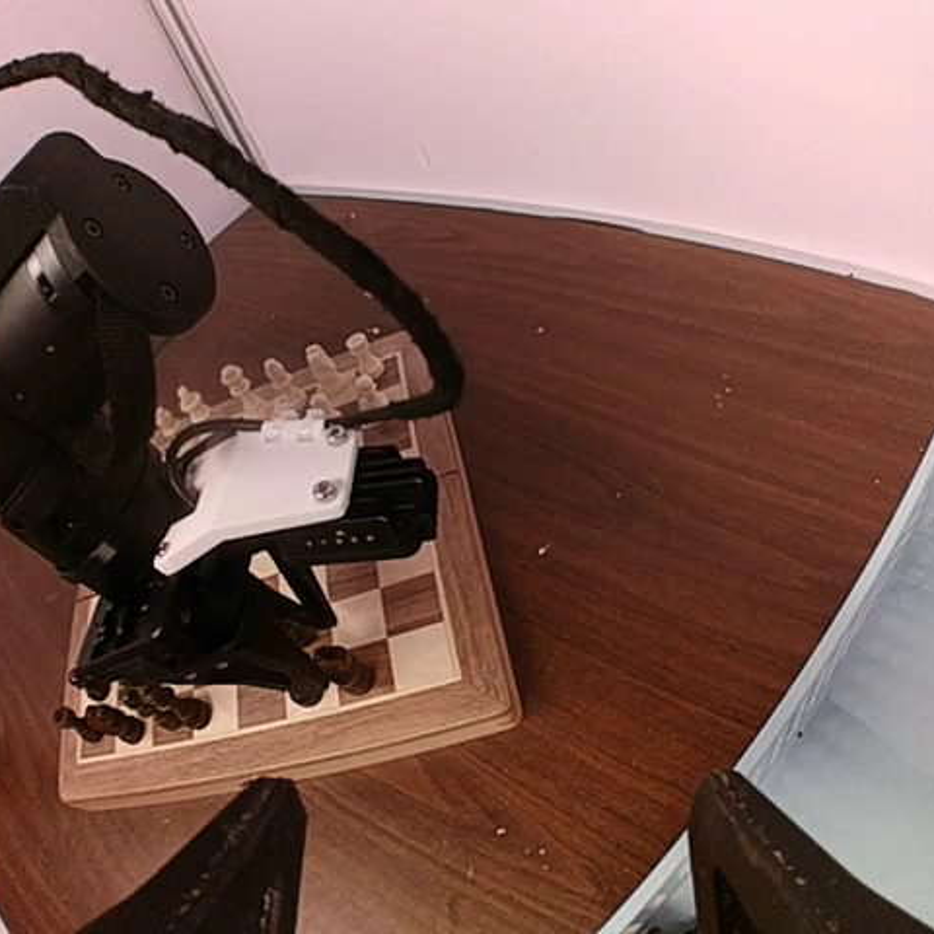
Question: Which way to the basket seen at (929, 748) from the tool tip, left or right? Tell me briefly.
Answer: Right, judging by the image.

Question: How far is the basket in front of your fingers, counting only the direction they point? Roughly is fine. Tell me briefly.
Answer: The basket: 4 inches.

Question: Advance the TCP 3.5 inches along its approach direction: would it remain short of the board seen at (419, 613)? Answer yes or no.
Answer: yes

